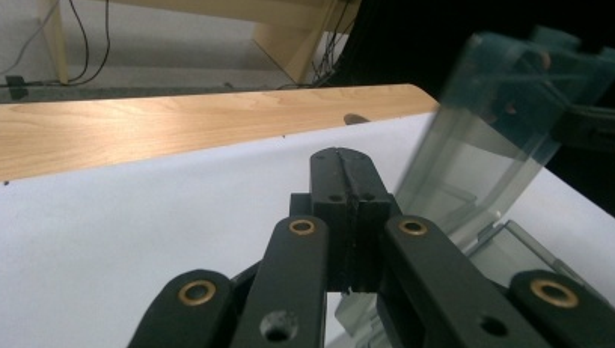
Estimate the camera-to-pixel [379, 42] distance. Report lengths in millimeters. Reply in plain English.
1341 millimeters.

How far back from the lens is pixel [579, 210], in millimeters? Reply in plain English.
Depth: 434 millimeters.

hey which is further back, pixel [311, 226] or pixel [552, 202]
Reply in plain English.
Pixel [552, 202], it's more distant.

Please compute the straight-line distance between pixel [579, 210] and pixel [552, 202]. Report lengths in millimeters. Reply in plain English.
About 46 millimeters, straight-line.

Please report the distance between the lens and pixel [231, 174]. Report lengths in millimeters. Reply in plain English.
Looks like 252 millimeters.

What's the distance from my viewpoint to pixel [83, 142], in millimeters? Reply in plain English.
About 249 millimeters from the camera.

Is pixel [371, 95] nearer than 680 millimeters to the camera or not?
Yes.

